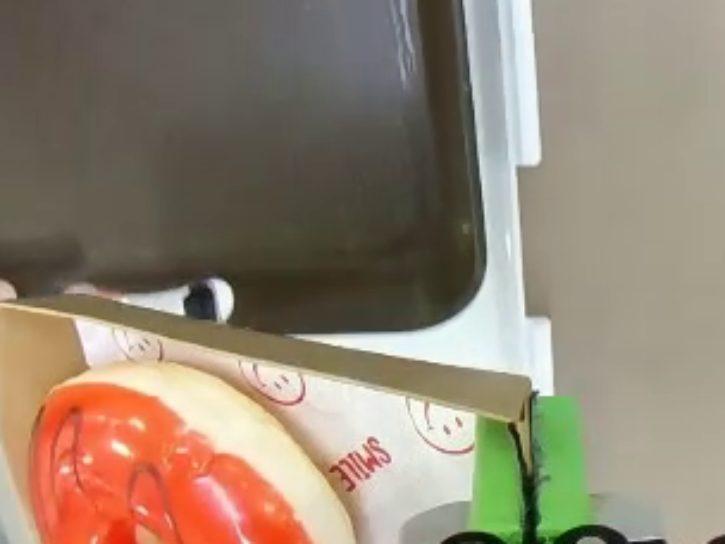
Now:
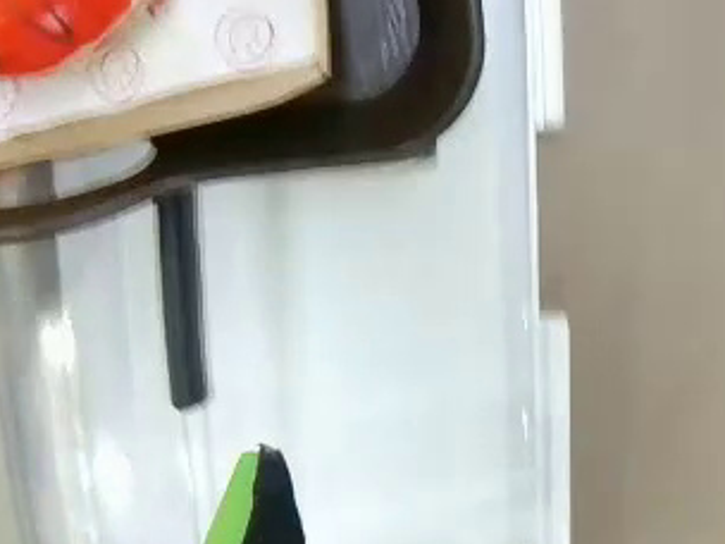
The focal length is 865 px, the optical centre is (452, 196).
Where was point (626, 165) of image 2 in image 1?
[608, 188]
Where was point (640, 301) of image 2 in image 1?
[624, 299]
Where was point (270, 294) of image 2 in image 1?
hidden
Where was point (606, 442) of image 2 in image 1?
[599, 409]
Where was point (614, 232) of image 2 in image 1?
[599, 243]
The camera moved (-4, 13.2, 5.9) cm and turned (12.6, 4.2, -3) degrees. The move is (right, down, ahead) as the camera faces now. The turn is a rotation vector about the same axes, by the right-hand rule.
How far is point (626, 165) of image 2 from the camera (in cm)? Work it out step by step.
Match in image 1: (608, 188)
Lens distortion: small
Corrected for the turn = (608, 188) rotated by (-12.6, -4.2, 3) degrees = (541, 387)
Shift in y = 387 - 165 = 222 px
Pixels from centre = 387 - 196 = 191 px
Depth = (focal length * move down - pixels from centre * move ahead) / shift = (865 * 13.2 - 191 * 5.9) / 222 = (11418 - 1126.9) / 222 = 10291.1 / 222 = 46.4 cm
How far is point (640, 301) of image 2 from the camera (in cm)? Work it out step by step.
Match in image 1: (624, 299)
Lens distortion: small
Corrected for the turn = (624, 299) rotated by (-12.6, -4.2, 3) degrees = (555, 506)
Shift in y = 506 - 301 = 205 px
Pixels from centre = 506 - 196 = 310 px
Depth = (focal length * move down - pixels from centre * move ahead) / shift = (865 * 13.2 - 310 * 5.9) / 205 = (11418 - 1829) / 205 = 9589 / 205 = 46.8 cm
